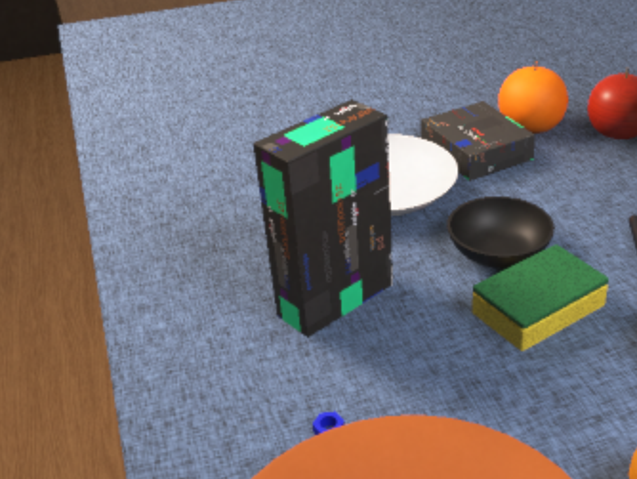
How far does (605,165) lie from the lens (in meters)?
0.87

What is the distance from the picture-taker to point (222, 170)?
0.91 meters

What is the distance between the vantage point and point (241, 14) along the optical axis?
1.28 meters

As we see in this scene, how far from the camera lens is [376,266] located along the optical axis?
70.9 centimetres

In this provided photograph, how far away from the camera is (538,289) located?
669mm

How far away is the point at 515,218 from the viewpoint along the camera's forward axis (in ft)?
2.55
